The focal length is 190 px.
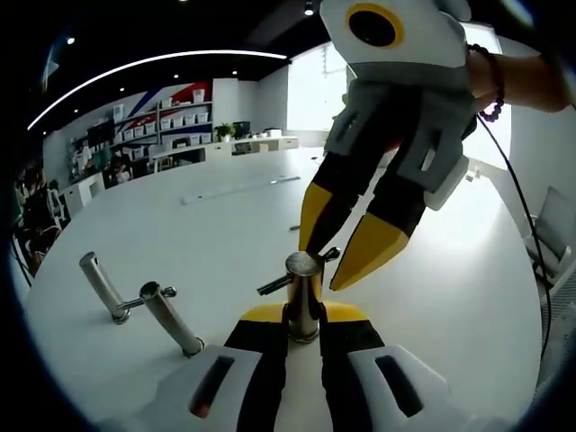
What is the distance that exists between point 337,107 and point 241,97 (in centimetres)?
314.6

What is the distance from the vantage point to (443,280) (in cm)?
15.4

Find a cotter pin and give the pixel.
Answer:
(272, 286)

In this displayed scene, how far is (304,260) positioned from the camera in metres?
0.096

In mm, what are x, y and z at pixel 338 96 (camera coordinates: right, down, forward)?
(694, -2141, 2790)

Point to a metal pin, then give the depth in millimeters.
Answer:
(305,301), 95 millimeters

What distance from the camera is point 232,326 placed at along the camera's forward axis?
0.395 feet

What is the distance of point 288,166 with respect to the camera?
643 millimetres

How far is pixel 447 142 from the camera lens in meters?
0.063

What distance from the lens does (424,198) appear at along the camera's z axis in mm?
74

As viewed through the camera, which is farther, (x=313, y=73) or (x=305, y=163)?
(x=313, y=73)

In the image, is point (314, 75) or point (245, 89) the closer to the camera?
point (314, 75)

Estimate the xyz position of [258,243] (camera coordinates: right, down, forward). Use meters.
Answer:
(-0.048, 0.028, 0.221)

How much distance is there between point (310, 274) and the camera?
0.288 feet

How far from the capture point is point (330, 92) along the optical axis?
113.75 inches

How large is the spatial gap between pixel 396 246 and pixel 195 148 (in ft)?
10.064

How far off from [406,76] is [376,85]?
25mm

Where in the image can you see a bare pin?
(102, 286)

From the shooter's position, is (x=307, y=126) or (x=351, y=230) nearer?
(x=351, y=230)
